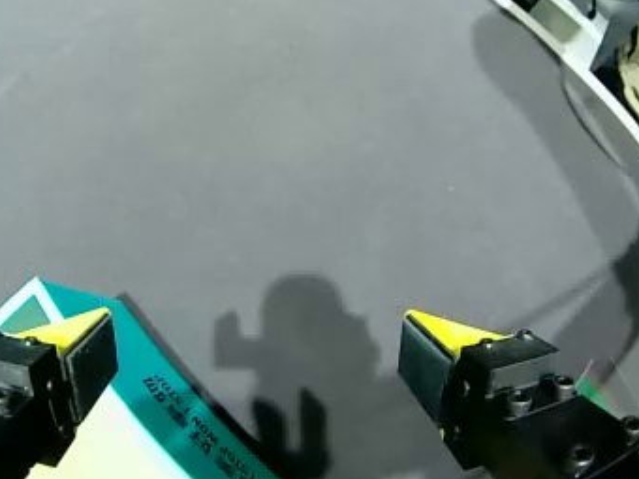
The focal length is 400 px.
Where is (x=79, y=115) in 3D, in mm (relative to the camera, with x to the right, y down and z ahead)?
(-260, -128, 360)

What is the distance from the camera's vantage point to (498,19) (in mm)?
458

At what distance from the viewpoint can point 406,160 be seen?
38.8cm

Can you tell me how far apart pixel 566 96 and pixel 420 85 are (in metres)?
0.23

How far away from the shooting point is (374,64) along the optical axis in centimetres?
41.2

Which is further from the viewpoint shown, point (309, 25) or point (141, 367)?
point (309, 25)

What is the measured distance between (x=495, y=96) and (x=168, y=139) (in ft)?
1.23

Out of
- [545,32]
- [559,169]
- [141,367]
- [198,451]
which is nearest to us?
[198,451]

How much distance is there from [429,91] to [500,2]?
24.0 cm

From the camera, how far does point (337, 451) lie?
32.0cm

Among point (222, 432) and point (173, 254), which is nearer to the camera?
point (222, 432)

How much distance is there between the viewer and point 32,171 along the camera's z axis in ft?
1.12

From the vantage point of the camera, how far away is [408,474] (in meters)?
0.32

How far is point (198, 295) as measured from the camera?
0.34 m

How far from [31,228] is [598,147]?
0.68 meters

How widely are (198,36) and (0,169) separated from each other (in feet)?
0.92

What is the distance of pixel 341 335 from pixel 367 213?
115mm

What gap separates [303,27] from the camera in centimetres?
41.5

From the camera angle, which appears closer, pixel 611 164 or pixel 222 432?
pixel 222 432

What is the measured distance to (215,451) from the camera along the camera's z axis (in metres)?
0.24

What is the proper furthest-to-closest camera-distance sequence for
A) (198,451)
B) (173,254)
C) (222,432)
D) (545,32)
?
(545,32)
(173,254)
(222,432)
(198,451)

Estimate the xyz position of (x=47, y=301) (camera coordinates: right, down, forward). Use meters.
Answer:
(-0.154, 0.042, 0.190)

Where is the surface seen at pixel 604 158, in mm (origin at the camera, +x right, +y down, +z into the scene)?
(385, -87, 425)
